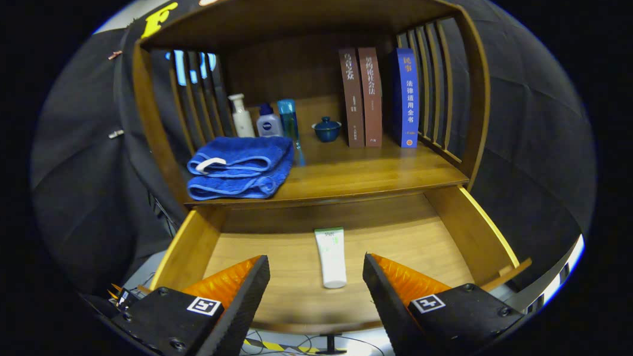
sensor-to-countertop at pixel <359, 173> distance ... 0.339 metres
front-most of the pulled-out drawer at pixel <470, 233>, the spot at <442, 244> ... The pulled-out drawer at pixel <470, 233>
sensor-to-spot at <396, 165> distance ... 0.348 metres
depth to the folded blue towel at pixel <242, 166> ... 0.313 metres
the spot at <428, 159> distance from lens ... 0.355 metres
